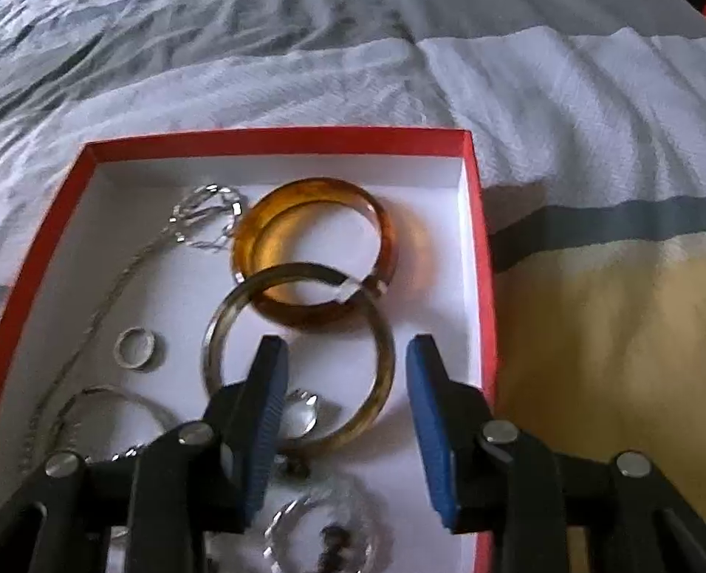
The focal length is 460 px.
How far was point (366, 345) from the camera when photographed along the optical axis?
186 millimetres

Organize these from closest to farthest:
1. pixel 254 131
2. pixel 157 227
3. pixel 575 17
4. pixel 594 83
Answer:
1. pixel 254 131
2. pixel 157 227
3. pixel 594 83
4. pixel 575 17

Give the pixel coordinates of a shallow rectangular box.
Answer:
[473,249]

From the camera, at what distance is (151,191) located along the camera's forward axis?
0.773 ft

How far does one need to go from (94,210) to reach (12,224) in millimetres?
84

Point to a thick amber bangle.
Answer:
(312, 249)

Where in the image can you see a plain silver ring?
(136, 347)

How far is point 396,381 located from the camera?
0.584 feet

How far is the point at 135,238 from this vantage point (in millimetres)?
222

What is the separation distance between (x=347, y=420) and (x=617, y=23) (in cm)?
39.0

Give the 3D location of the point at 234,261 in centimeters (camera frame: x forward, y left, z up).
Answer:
(20.1, 5.4, 1.1)

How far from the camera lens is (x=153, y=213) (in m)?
0.23

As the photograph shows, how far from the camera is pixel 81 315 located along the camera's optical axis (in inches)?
7.95

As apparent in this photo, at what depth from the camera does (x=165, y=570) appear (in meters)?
0.05

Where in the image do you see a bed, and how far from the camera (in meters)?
(354, 13), 0.332 meters

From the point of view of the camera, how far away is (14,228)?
0.23 meters

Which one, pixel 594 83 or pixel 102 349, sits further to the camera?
pixel 594 83

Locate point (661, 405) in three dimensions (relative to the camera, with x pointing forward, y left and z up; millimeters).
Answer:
(150, -125, -53)

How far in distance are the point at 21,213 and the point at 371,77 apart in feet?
0.83

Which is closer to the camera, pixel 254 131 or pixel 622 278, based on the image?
pixel 622 278

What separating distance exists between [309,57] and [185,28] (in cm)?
15.7
